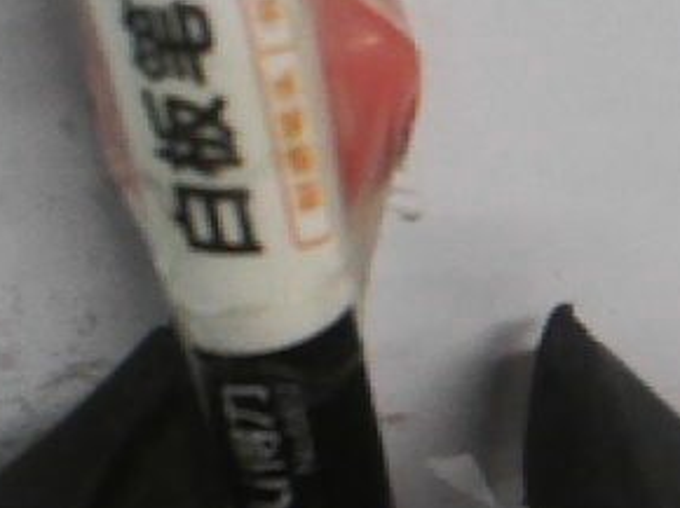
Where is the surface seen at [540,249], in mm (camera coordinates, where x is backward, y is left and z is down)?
(-123, -21, -1)

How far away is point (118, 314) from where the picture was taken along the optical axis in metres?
0.12

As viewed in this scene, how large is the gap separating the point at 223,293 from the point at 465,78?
4.0cm

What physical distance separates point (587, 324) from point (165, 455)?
0.05 metres

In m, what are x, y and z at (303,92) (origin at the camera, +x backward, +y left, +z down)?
(-0.082, 0.003, -0.012)

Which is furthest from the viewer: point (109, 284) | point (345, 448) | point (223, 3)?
point (109, 284)

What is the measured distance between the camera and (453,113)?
11.5 centimetres

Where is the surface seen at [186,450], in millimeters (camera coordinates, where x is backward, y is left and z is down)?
(-105, 14, 17)

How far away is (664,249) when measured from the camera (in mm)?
124

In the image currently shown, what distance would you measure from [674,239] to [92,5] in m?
0.07

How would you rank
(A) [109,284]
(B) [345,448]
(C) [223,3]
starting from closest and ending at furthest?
(C) [223,3]
(B) [345,448]
(A) [109,284]

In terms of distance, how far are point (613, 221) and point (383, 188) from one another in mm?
32

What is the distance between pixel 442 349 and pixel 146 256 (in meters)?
0.03

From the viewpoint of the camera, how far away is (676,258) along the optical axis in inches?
4.90

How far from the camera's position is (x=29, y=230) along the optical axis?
0.11m

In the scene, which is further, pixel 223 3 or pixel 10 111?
pixel 10 111

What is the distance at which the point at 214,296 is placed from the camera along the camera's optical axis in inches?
3.40

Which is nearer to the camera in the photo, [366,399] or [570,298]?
[366,399]

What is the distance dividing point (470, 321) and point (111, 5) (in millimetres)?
62

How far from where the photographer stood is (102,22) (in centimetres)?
7.8

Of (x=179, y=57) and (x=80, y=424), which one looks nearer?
(x=179, y=57)

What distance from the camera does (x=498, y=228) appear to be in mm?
121

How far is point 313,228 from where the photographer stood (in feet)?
0.28
